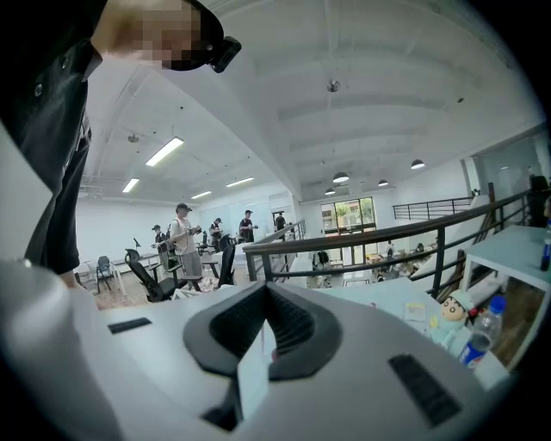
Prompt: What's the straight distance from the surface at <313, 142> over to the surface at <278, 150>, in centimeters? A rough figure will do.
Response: about 242 centimeters

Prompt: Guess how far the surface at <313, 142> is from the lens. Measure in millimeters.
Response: about 3858 millimeters

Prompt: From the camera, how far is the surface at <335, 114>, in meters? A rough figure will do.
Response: about 2.56 meters

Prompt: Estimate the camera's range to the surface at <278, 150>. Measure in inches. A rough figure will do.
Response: about 90 inches

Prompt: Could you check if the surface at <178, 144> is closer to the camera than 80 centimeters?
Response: no

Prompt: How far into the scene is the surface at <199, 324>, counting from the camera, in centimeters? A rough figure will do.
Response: about 6 centimeters

